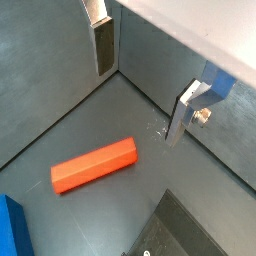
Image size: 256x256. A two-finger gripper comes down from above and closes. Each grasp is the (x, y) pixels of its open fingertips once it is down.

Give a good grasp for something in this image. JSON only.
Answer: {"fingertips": [[87, 151], [100, 193]]}

